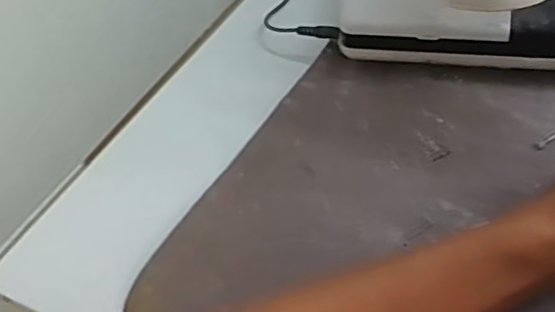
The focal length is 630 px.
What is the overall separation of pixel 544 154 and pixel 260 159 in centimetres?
19.2

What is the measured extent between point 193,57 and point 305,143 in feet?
0.464

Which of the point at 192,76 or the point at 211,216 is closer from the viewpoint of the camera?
the point at 211,216

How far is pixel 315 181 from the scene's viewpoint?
1.350 ft

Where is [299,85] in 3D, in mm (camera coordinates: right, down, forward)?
(17, -53, 468)

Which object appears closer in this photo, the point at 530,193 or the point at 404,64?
the point at 530,193

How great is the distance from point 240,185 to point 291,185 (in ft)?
0.112

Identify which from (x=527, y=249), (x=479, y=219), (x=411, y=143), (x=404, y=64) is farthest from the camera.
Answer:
(x=404, y=64)

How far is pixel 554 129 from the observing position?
412mm

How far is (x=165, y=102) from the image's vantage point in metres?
0.524

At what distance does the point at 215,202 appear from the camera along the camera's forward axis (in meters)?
0.415

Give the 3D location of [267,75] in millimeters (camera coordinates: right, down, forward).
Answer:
(-8, -67, 521)

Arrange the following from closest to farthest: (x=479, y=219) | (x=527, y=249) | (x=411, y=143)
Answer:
(x=527, y=249) < (x=479, y=219) < (x=411, y=143)

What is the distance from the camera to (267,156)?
43.2cm

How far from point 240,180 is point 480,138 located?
0.549ft

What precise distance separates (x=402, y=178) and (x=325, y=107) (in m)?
0.083

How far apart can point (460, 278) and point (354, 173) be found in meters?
0.128

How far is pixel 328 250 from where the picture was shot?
14.79 inches

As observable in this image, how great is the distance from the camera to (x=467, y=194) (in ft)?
1.279

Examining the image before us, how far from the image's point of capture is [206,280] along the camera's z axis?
1.240 ft

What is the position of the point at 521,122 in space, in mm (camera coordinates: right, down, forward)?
(172, -24, 422)

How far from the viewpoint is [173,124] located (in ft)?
1.729

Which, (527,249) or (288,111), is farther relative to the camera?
(288,111)
